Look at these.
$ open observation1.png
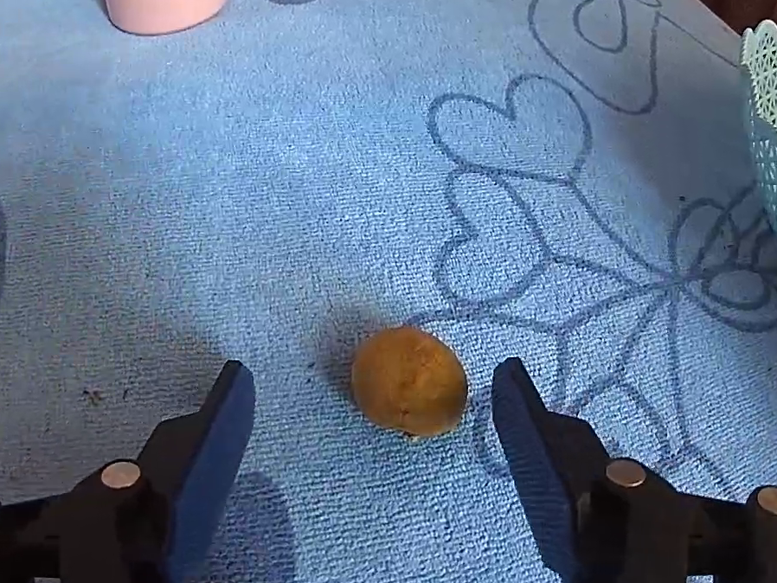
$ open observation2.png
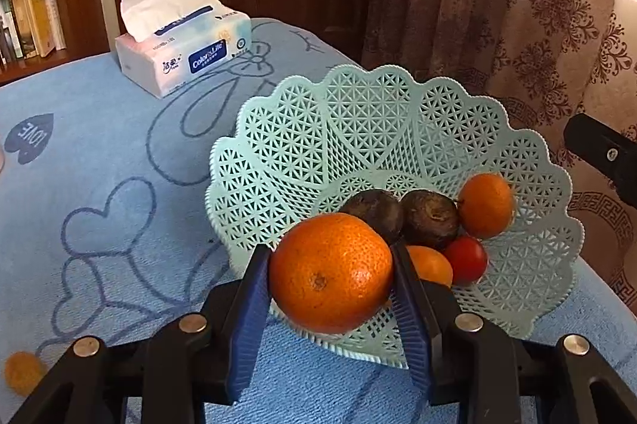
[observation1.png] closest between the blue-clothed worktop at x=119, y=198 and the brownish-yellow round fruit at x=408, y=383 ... the brownish-yellow round fruit
